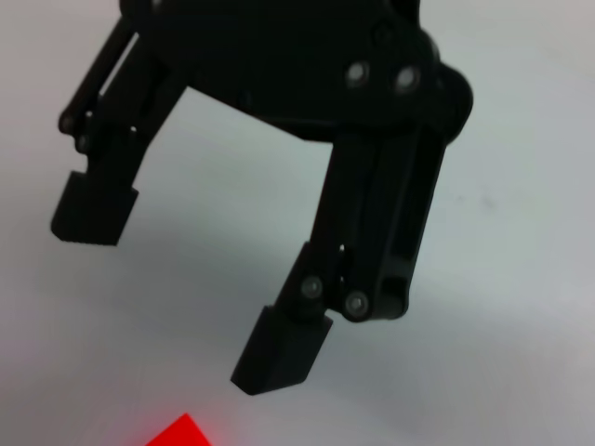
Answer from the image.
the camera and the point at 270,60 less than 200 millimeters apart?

Yep

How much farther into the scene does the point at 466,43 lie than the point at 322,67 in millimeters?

263 millimeters

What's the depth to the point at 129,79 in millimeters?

133 millimeters

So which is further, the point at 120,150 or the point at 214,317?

The point at 214,317

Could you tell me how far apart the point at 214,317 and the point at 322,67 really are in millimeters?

167 millimeters

